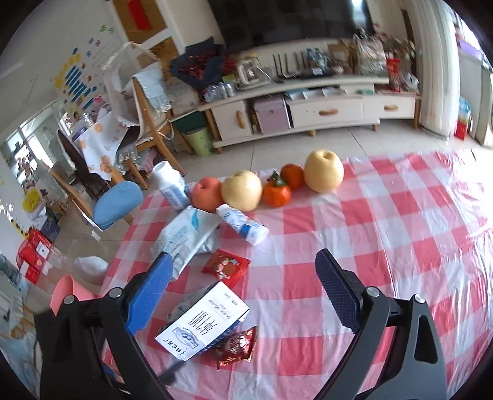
**Question:** I need the length of the blue-and-white wrapper at (254, 232).
**Answer:** 0.097 m

**Question:** distance the white carton at (214, 315) and the blue-and-white wrapper at (254, 232)
**Answer:** 0.139 m

